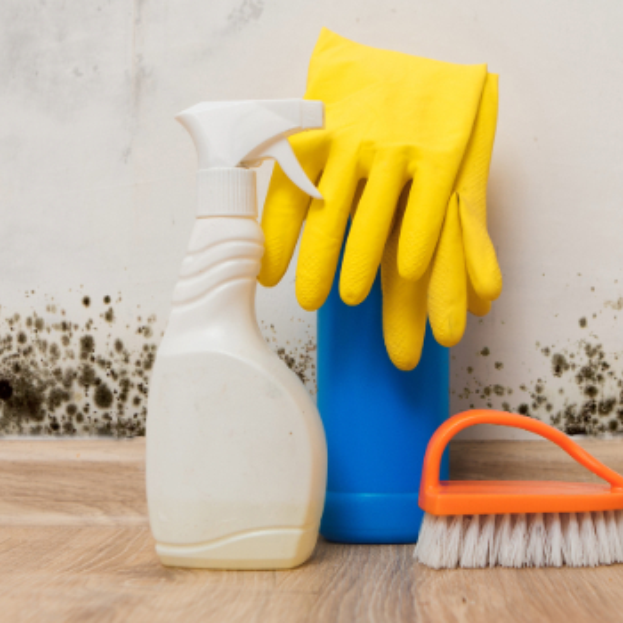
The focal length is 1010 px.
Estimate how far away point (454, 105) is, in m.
0.645
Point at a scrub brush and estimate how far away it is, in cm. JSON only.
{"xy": [524, 511], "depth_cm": 61.2}
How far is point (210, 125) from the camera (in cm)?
61.2
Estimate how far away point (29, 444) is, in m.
0.729
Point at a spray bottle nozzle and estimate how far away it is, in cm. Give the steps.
Position in the image: (251, 134)
Edge pixels: (177, 120), (321, 127)
Span in pixels = sqrt((321 - 177)^2 + (127 - 120)^2) = 144 px
Physical span ≈ 8.7 cm
Depth = focal length * physical span / span in pixels = 1010 * 8.7 / 144 = 61.0 cm
